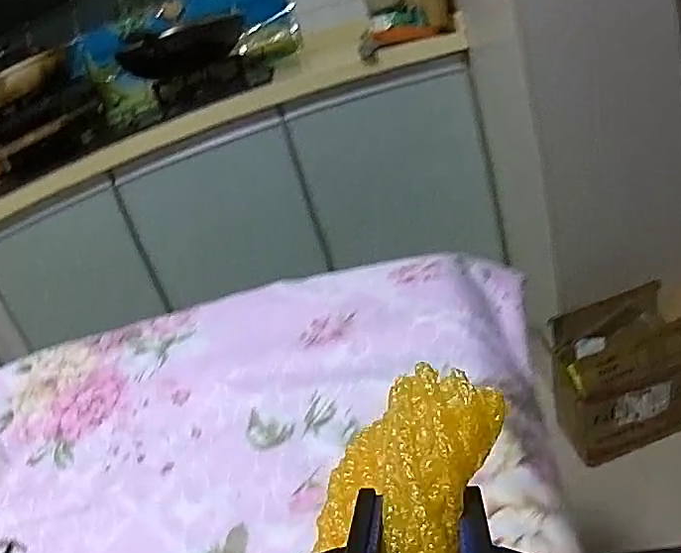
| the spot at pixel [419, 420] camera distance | 125 mm |
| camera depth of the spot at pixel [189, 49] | 1268 mm |
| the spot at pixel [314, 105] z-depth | 1164 mm |
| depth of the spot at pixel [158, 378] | 466 mm |
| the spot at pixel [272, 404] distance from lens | 394 mm |
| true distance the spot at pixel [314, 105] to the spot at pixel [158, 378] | 816 mm |
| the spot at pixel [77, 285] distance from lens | 1247 mm |
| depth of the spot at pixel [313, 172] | 1223 mm |
